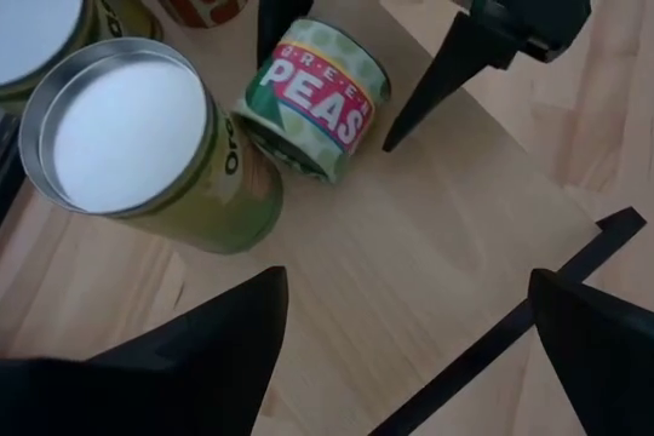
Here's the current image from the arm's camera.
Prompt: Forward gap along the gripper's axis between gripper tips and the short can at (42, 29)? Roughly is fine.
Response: ~6 centimetres

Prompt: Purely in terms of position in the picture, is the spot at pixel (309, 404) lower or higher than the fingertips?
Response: lower

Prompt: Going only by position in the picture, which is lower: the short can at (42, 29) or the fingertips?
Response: the fingertips

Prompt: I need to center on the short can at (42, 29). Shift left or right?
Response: left

